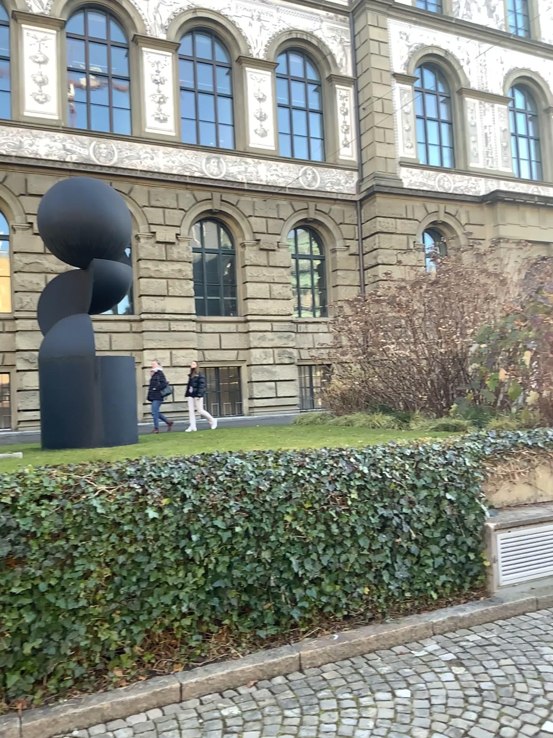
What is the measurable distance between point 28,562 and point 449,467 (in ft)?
9.89

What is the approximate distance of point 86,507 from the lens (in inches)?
139

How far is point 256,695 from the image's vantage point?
10.8 feet

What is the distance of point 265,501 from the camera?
4035 millimetres

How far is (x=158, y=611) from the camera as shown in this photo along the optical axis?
3.59 m

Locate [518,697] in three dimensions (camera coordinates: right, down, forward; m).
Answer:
(1.27, 1.76, 3.19)

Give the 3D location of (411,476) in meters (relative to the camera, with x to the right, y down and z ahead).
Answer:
(1.02, 0.86, 4.59)

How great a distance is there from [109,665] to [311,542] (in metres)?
1.43

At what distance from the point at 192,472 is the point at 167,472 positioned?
179 millimetres

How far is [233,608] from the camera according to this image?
3.80m

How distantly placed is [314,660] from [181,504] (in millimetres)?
1211

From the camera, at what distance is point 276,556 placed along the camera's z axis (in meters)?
3.95

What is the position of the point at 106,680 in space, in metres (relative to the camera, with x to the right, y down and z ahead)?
(-0.95, 1.79, 3.43)

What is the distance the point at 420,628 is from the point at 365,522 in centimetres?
76

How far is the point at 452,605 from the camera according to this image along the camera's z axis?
172 inches

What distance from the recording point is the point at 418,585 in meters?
4.38

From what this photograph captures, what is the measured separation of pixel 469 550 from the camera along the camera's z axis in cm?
462
